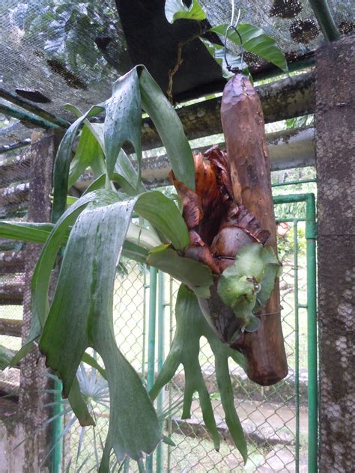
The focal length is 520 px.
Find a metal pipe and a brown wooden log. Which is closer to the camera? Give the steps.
Metal pipe: pixel (296, 347), depth ≈ 227.9 cm
Brown wooden log: pixel (261, 207), depth ≈ 138.9 cm
Comparison: 138.9 < 227.9
Closer: brown wooden log
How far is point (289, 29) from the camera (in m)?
2.113
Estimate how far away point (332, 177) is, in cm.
195.3
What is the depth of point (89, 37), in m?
2.243
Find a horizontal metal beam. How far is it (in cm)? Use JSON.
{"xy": [278, 155], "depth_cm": 245.0}
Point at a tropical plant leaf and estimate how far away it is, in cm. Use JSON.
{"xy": [98, 325], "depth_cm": 124.8}
